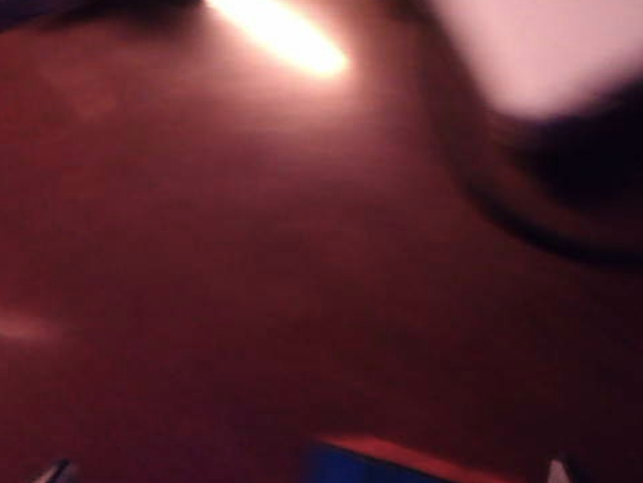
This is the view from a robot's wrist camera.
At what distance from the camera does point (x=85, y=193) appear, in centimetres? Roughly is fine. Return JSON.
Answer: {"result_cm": 27}
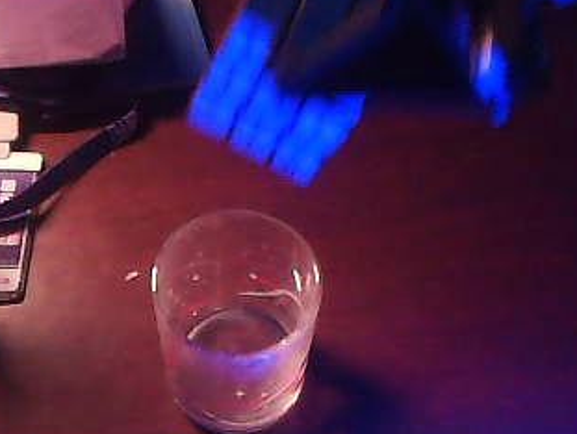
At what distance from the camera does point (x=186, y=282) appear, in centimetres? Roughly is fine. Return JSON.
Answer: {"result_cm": 43}
